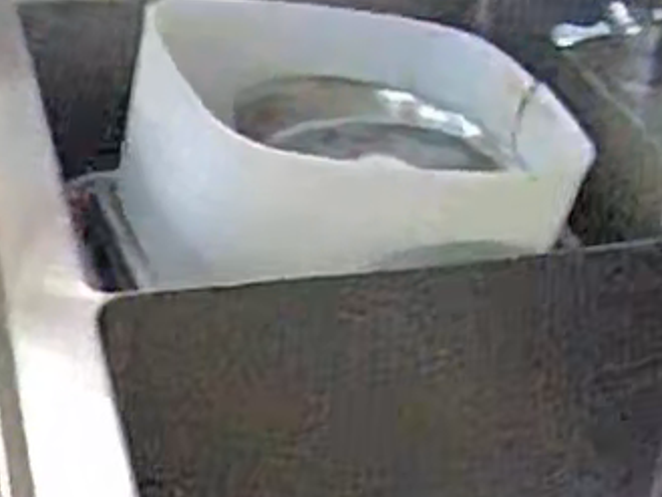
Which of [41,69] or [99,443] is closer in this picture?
[99,443]

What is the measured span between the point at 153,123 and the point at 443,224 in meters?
0.279

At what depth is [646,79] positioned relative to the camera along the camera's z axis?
1.247 m

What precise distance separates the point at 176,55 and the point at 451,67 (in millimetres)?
267

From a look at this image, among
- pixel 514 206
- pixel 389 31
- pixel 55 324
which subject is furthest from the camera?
pixel 389 31

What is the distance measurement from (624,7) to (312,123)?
1.043 ft

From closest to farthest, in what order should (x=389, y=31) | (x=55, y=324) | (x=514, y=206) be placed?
(x=55, y=324), (x=514, y=206), (x=389, y=31)

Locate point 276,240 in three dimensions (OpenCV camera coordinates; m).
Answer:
(-0.051, -0.007, 1.240)

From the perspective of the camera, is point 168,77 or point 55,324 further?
point 168,77

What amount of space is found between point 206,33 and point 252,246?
20.6 cm

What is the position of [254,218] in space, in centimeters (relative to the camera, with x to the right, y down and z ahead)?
(-7.1, -2.8, 123.4)

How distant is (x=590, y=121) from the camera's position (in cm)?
126.2

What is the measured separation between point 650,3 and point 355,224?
1.117ft

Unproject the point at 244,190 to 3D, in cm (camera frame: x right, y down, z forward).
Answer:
(-7.9, -5.3, 122.3)

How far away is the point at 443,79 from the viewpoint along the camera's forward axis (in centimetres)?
130.2

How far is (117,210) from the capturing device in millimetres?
1260

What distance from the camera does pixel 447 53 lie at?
1.309 meters

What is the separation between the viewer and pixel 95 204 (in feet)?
4.140

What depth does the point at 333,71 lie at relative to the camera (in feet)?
4.293

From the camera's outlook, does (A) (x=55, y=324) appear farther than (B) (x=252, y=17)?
No

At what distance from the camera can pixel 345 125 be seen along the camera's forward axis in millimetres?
1321

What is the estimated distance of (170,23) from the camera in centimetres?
124.9

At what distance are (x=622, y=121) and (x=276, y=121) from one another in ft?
1.095
